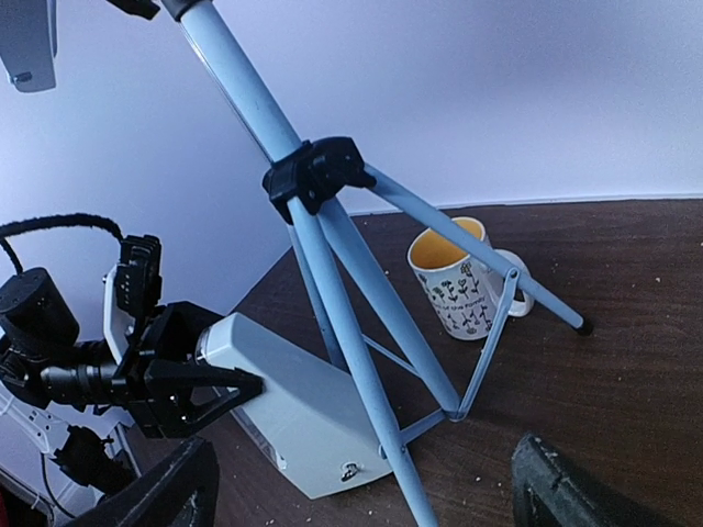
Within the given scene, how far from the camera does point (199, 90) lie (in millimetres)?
776

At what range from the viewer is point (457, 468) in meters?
0.304

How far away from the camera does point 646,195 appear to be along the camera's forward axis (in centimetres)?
42.6

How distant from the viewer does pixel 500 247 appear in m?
0.519

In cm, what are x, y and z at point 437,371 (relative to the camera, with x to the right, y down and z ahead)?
(6.5, 8.9, 28.7)

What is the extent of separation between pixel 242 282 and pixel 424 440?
25.71 inches

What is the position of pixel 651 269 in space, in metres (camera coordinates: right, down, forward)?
(0.343, 0.010, 0.340)

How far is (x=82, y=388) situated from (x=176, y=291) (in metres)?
0.566

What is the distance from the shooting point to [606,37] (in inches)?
13.33

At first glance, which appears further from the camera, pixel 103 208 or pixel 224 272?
pixel 224 272

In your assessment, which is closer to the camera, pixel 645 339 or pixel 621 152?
pixel 645 339

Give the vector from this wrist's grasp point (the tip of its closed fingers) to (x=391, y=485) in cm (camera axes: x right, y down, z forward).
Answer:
(3.2, 16.7, 22.8)

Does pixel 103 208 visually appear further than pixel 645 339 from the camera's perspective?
Yes

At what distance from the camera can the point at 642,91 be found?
0.353m

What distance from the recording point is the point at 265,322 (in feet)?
2.270

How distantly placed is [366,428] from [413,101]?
520 mm

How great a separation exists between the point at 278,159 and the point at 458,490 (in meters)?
0.308

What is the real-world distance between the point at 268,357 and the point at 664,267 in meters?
0.431

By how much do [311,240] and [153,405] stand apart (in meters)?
0.166

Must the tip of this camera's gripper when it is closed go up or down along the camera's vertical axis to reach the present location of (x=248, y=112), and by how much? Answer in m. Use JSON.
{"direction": "up", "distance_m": 0.132}

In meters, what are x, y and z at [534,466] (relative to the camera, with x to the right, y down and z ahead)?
(0.045, 0.052, 0.077)

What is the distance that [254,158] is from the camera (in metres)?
0.894

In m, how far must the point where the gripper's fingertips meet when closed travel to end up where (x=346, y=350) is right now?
0.098

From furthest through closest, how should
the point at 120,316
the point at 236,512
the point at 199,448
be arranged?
1. the point at 236,512
2. the point at 120,316
3. the point at 199,448

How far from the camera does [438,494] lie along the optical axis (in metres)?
0.290

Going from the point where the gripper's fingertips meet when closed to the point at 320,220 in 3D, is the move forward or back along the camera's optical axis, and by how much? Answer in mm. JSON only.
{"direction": "forward", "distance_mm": 112}

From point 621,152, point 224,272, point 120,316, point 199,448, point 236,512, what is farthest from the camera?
point 224,272
